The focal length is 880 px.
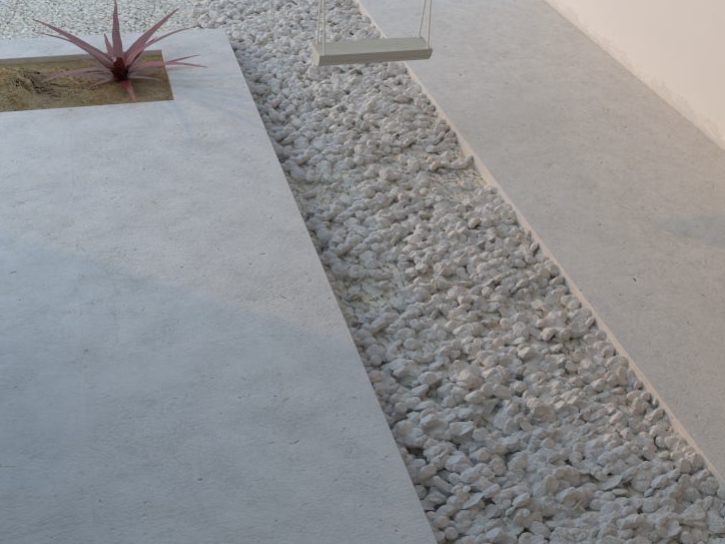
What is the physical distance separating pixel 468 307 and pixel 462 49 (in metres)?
2.11

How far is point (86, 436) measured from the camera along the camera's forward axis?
7.33 feet

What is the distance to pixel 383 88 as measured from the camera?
4.25 metres

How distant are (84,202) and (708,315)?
7.08 feet

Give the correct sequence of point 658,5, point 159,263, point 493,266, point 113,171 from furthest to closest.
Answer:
point 658,5 → point 113,171 → point 493,266 → point 159,263

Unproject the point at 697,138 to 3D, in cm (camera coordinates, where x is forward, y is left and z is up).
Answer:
(394, -146, 58)

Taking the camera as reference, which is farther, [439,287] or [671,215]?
[671,215]

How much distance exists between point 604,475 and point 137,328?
1.39 metres

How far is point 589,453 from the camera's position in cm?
241

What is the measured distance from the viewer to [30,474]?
2122mm

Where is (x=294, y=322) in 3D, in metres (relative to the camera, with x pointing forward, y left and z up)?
(2.66, 0.20, -0.15)

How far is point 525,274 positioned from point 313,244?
0.75 metres

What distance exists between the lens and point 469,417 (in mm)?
2497

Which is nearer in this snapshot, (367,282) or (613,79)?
(367,282)

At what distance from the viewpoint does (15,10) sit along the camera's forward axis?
4835 millimetres

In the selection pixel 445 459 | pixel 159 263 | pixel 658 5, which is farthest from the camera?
pixel 658 5

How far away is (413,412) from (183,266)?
915 millimetres

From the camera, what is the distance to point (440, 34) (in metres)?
4.75

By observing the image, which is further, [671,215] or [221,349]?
[671,215]

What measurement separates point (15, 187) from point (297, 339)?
1.31m

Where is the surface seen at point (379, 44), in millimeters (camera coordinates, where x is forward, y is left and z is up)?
(3577, -64, 899)

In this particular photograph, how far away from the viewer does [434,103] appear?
411cm

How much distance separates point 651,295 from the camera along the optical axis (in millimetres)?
2984
